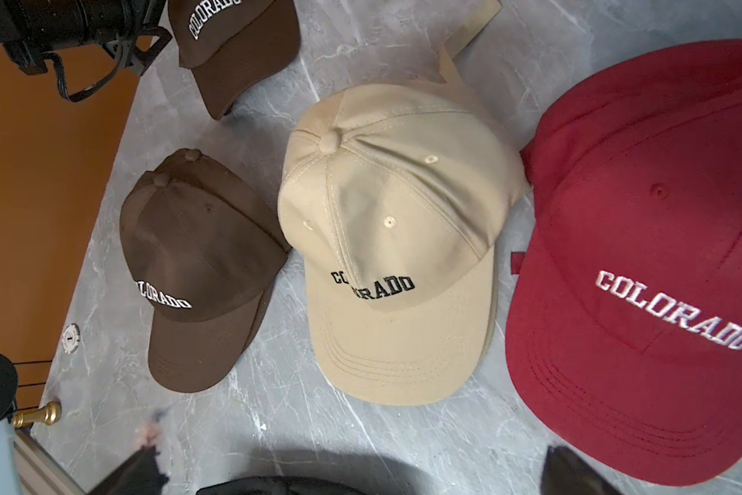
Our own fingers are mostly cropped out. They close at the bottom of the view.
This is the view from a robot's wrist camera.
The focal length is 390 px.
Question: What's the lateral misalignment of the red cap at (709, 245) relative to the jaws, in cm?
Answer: 17.5 centimeters right

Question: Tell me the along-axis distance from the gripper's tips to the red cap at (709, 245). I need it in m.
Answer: 0.111 meters

